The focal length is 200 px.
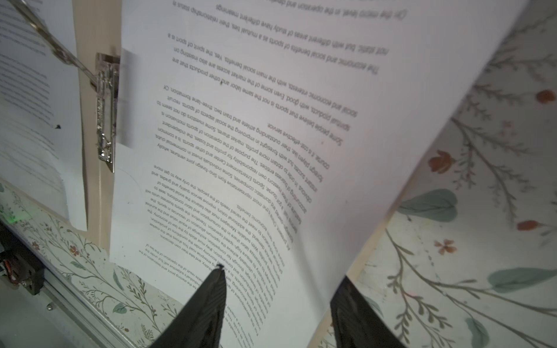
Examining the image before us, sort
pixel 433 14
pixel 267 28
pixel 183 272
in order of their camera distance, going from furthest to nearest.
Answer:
pixel 183 272, pixel 267 28, pixel 433 14

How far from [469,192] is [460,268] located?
46mm

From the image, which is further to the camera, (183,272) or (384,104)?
(183,272)

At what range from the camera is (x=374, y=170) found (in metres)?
0.119

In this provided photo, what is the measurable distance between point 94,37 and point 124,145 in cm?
8.2

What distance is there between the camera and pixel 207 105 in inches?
5.51

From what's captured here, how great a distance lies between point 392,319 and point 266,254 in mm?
100

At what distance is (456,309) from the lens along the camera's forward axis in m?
0.129

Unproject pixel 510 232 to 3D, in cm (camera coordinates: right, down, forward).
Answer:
(12.7, 3.0, 10.9)

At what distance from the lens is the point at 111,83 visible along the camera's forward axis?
0.142 metres

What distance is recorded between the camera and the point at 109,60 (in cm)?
15.0

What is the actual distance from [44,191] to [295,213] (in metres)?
0.314

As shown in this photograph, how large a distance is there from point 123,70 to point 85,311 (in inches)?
13.66

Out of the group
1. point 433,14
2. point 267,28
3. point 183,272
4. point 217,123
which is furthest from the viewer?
point 183,272

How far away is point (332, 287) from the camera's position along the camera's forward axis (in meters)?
0.148

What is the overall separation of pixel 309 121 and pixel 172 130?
10.8cm

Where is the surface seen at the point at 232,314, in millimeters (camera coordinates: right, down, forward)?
(-44, 125, 190)

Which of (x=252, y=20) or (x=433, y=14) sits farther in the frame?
(x=252, y=20)

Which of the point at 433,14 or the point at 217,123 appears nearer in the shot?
the point at 433,14

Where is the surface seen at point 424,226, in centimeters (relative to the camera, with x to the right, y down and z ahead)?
(8.9, 3.0, 12.1)

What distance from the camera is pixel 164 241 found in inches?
7.64

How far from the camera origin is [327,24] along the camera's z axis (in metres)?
0.105

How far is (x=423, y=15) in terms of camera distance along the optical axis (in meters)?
0.092
